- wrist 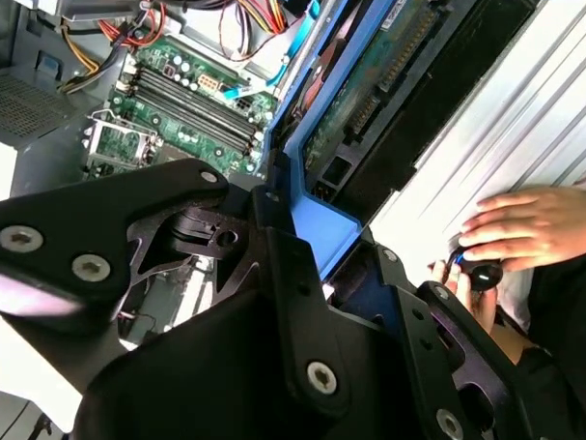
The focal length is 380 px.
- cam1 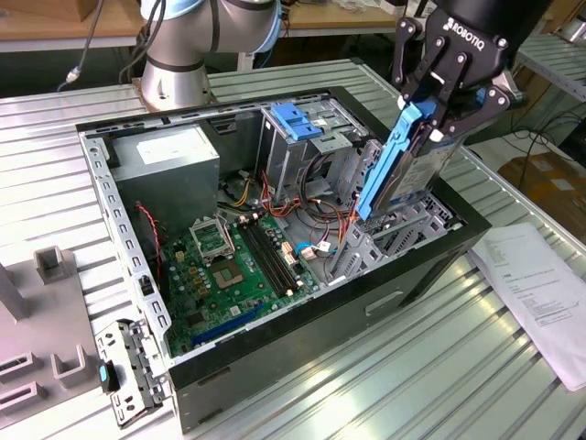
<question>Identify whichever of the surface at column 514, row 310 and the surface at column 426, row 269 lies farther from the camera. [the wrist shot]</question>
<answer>surface at column 514, row 310</answer>
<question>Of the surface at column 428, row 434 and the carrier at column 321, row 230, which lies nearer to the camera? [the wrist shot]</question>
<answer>surface at column 428, row 434</answer>
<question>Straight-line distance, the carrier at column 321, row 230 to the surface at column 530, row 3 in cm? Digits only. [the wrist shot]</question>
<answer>8.5</answer>
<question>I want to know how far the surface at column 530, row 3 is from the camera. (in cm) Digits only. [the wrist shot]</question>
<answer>10.0</answer>
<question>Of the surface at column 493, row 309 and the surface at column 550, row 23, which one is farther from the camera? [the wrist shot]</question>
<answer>surface at column 493, row 309</answer>
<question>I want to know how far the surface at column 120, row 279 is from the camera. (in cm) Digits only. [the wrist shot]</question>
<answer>6.8</answer>
